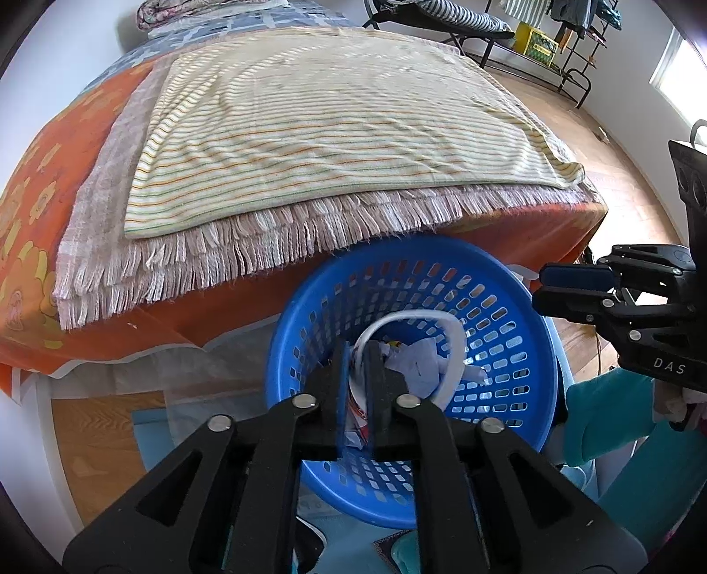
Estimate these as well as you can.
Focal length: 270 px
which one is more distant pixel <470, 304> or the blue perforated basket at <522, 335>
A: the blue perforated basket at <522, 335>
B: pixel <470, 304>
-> B
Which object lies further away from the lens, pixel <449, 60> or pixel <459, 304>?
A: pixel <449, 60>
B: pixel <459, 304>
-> A
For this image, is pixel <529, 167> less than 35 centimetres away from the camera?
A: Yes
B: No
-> A
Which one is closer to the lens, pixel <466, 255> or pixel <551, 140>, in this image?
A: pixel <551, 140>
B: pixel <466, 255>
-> B
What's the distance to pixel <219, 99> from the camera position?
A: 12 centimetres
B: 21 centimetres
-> B
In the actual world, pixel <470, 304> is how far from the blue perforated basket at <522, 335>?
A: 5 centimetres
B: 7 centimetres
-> B
